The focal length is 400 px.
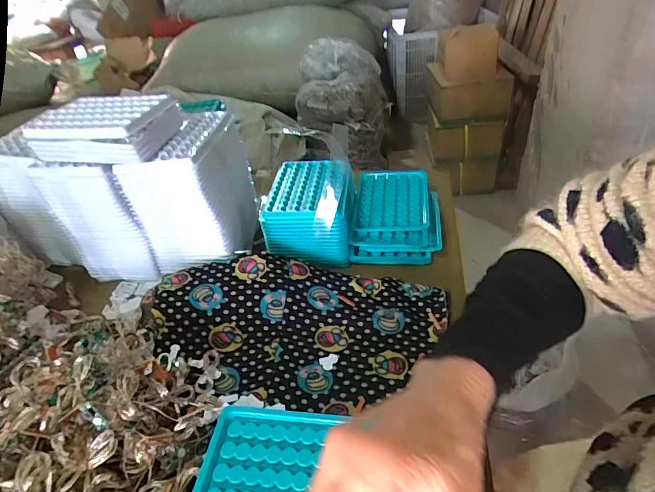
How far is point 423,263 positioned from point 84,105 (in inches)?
16.21

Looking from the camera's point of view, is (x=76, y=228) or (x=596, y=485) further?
(x=76, y=228)

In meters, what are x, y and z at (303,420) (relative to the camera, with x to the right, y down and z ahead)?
(-0.019, 0.134, 0.310)

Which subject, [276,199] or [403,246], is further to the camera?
[276,199]

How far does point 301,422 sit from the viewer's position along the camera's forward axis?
0.31 m

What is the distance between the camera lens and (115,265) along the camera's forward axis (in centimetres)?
48.1

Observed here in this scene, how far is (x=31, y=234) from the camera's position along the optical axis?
0.51 metres

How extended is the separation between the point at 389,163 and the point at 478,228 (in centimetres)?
54.3

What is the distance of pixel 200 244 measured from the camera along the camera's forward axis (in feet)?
1.46

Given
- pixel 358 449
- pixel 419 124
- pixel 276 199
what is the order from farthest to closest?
1. pixel 419 124
2. pixel 276 199
3. pixel 358 449

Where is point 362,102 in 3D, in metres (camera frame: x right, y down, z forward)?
(0.155, -0.624, 1.758)

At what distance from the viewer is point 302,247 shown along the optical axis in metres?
0.47

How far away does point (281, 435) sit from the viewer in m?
0.30

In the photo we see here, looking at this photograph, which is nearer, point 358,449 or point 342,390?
point 358,449

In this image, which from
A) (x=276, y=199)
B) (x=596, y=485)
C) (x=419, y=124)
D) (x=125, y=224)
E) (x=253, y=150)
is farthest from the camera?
(x=419, y=124)

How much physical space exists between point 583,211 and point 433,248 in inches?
7.22

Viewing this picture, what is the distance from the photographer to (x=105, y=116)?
397mm

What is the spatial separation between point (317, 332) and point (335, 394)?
2.76 inches

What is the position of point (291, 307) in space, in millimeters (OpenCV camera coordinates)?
(-37, 63, 415)

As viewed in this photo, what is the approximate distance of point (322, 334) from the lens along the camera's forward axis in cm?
39.8

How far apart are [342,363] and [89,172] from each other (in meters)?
0.31

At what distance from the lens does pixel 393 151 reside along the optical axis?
2.02 meters

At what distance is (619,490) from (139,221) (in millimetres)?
484
